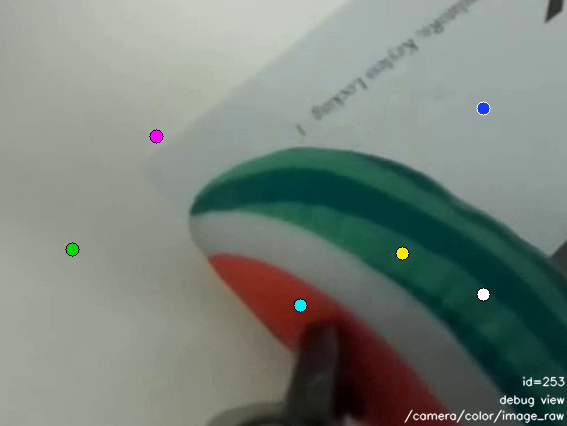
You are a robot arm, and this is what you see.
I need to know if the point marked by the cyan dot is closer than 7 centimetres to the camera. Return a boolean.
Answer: False
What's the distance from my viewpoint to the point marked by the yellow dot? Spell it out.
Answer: Fifteen centimetres
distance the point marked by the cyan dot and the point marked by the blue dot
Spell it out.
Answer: Six centimetres
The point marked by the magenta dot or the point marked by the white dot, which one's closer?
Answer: The point marked by the white dot
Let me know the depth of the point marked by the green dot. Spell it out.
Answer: Twenty-one centimetres
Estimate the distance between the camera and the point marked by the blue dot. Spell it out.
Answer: Nineteen centimetres
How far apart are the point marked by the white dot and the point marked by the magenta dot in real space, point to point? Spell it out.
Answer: Nine centimetres
